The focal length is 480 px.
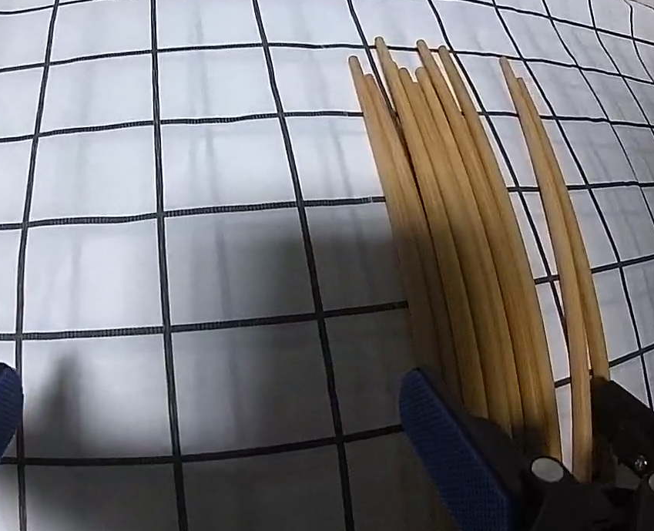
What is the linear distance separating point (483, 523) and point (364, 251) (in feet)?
0.335

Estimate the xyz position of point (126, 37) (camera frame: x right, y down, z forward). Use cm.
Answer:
(-8.3, -9.9, 17.3)

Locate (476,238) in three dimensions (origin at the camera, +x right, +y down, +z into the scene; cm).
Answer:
(5.7, -0.9, 17.1)

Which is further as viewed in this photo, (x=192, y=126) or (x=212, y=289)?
(x=192, y=126)

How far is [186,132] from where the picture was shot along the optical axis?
0.163m

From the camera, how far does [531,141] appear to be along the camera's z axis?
200 mm

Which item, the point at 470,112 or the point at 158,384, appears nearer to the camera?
the point at 158,384

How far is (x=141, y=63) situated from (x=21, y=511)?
17.3 centimetres

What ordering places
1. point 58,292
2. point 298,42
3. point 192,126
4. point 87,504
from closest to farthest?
point 87,504 → point 58,292 → point 192,126 → point 298,42

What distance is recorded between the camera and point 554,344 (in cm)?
16.4

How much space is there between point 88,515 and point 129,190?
0.353 ft

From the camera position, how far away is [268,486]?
0.126 meters

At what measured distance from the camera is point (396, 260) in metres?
0.163

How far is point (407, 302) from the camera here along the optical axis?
157 mm

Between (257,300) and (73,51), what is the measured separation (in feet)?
0.440

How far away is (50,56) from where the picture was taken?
161 millimetres

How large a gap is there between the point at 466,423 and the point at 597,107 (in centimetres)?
22.2

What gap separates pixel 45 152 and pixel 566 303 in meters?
0.208

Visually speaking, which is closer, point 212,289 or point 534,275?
point 212,289

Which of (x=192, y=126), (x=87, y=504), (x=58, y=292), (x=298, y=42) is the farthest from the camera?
(x=298, y=42)

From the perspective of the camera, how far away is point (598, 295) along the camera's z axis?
178 millimetres

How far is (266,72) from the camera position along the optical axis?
18.2 centimetres

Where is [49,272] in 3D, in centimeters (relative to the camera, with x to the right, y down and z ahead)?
(-8.8, 0.3, 13.2)
